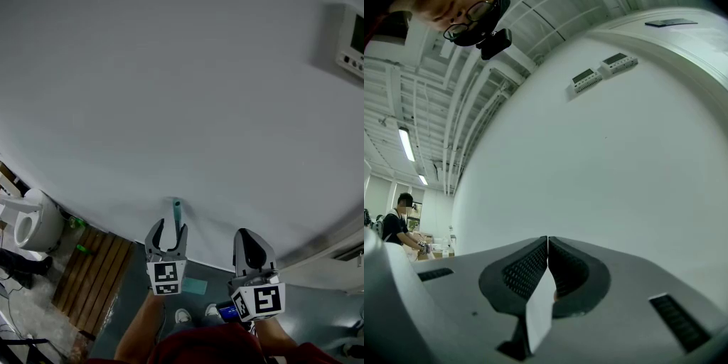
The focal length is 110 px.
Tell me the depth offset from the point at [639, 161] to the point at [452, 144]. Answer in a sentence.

Seen from the camera, the point at [452, 144] lies further off than the point at [639, 161] by about 1386 millimeters.

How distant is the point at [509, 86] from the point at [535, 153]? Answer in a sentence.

The point at [509, 86] lies at a distance from the point at [535, 153] of about 1028 millimeters.

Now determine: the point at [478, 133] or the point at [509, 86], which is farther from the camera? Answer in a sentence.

Between the point at [509, 86] and the point at [478, 133], the one that lies farther from the camera is the point at [478, 133].

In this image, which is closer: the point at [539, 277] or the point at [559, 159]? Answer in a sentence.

Of the point at [539, 277] and the point at [559, 159], the one in front from the camera's view is the point at [539, 277].

